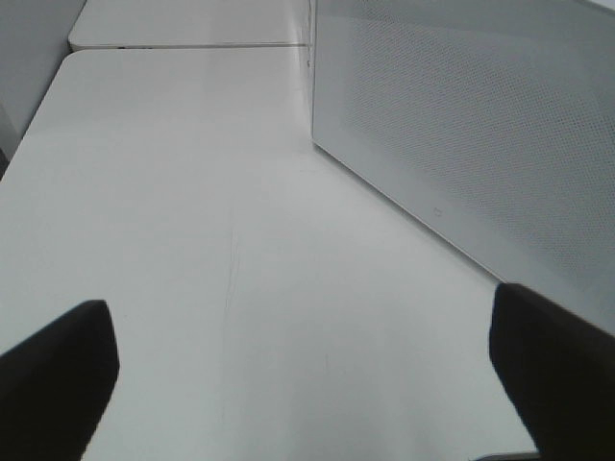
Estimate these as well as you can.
How far into the scene is the spot at pixel column 194, row 252, counting from the camera? -> 0.452 metres
how much deeper in the frame is the spot at pixel column 108, row 217 than the spot at pixel column 575, row 101 -> 0.187 metres
what depth is the spot at pixel column 563, row 146 at -> 0.314 metres
What's the camera depth reading for the spot at pixel column 542, row 127? -> 0.320 metres
Judge whether the spot at pixel column 46, row 70 lies more than 2 metres away from the camera. Reply YES or NO. -> NO
Report the depth value at the spot at pixel column 549, row 274. -> 0.373 metres
Between the spot at pixel column 46, row 70 and the spot at pixel column 542, row 127, how far is it? -> 0.617 metres
